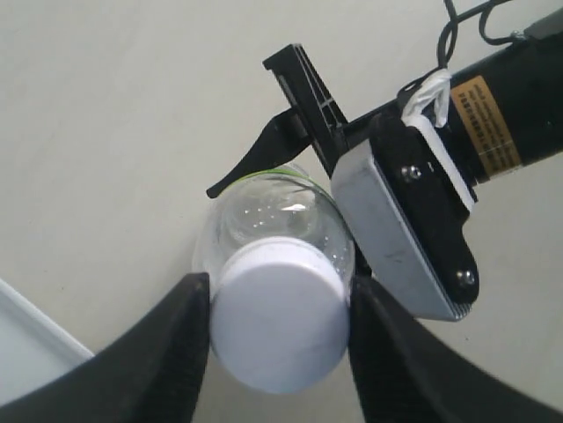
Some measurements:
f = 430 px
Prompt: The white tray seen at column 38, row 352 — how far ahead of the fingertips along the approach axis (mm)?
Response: 165 millimetres

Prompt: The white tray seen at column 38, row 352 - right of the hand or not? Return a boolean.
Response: False

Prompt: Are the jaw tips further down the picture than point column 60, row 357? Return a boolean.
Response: False

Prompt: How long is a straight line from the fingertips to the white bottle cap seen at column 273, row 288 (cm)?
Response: 1.4 centimetres

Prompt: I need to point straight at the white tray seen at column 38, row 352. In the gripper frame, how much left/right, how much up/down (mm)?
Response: Left 183 millimetres, down 156 millimetres

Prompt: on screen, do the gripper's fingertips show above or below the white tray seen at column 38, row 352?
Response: Above

